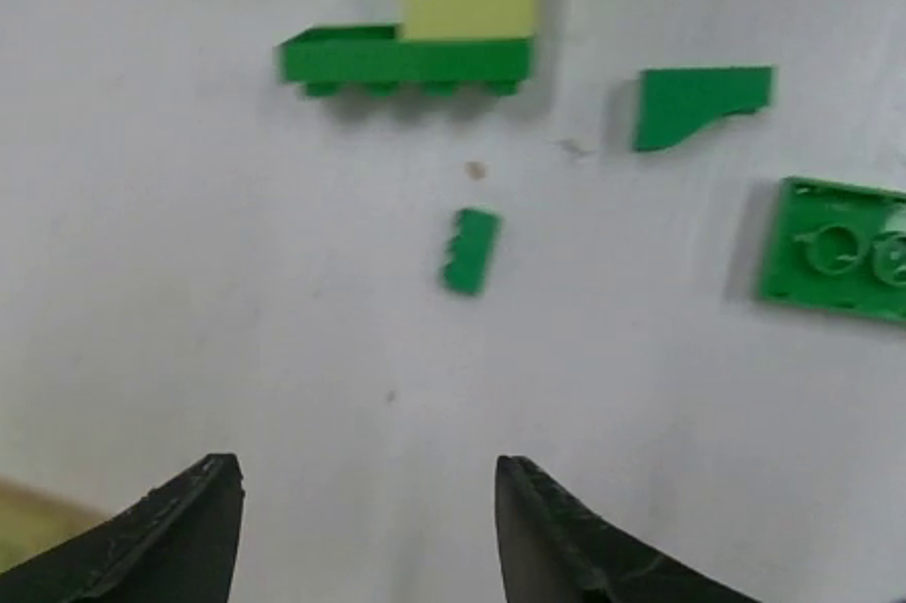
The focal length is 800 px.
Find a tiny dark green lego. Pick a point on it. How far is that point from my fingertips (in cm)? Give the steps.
Where the fingertips would meet: pixel (360, 472), depth ≈ 14.9 cm
Tiny dark green lego: pixel (684, 99), depth ≈ 19.7 cm
Ahead = object depth − fingertip depth = 19.7 − 14.9 = 4.8 cm
Right of the fingertips ≈ 7.8 cm
Down from the fingertips ≈ -8.7 cm
Total distance = √(ahead² + right² + down²) = √(4.8² + 7.8² + (-8.7)²) = 12.6 cm
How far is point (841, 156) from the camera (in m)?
0.206
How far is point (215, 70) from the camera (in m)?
0.234
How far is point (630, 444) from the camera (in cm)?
23.1
